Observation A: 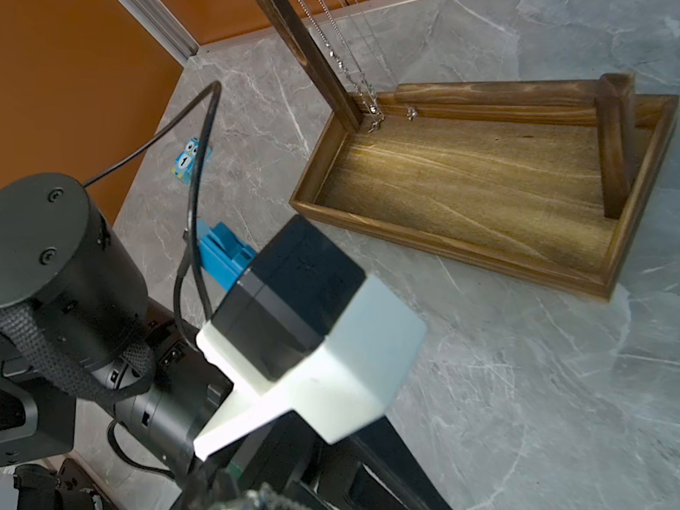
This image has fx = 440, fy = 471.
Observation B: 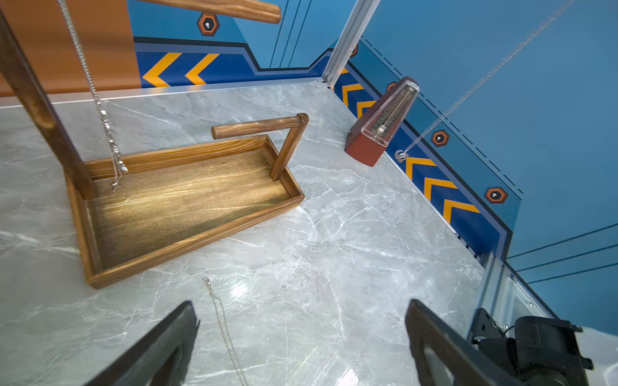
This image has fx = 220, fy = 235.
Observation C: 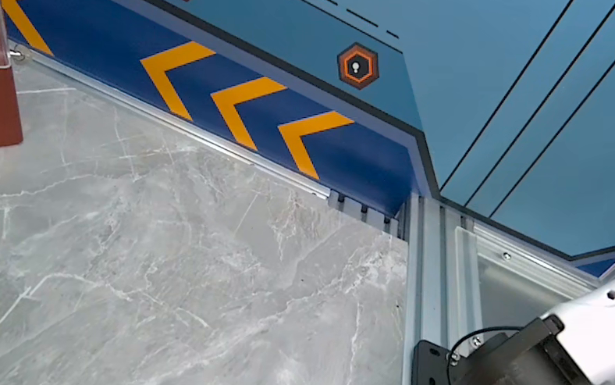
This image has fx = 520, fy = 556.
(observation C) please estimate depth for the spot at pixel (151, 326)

15.1 in

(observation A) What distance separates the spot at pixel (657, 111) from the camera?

16.6 in

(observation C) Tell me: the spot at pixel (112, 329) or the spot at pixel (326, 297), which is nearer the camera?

the spot at pixel (112, 329)

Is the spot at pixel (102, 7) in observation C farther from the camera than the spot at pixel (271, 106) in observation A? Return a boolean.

false

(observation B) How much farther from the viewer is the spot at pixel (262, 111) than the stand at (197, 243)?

9.4 in

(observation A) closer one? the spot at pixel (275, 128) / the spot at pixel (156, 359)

the spot at pixel (156, 359)

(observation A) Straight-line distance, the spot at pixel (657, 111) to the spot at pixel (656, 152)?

1.5 in

